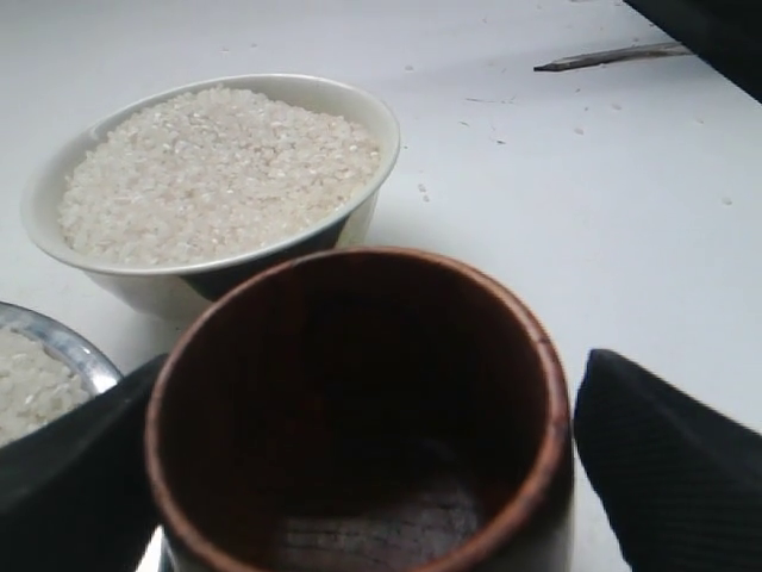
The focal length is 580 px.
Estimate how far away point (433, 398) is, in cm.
13.1
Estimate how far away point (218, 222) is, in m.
0.183
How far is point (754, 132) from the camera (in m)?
0.284
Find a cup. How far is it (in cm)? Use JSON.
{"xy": [361, 414], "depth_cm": 13.5}
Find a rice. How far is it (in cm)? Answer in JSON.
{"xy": [220, 172], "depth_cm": 21.2}
